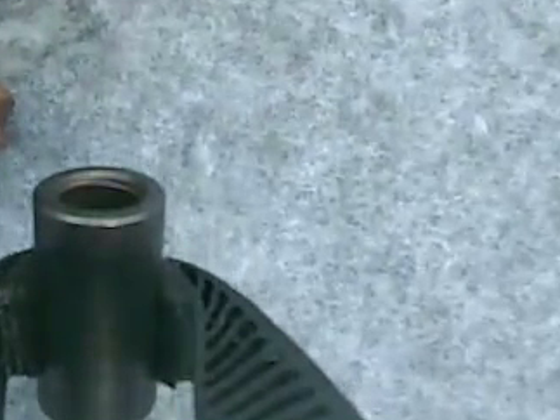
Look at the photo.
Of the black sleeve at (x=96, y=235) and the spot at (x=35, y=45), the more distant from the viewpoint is the spot at (x=35, y=45).
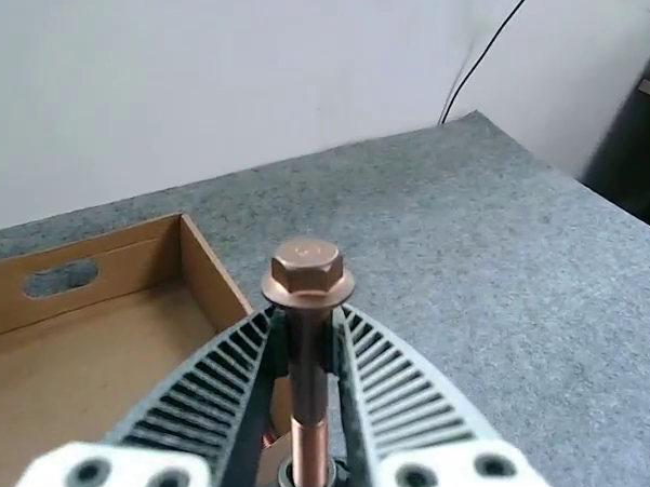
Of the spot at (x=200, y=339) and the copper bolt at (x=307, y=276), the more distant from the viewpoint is the spot at (x=200, y=339).
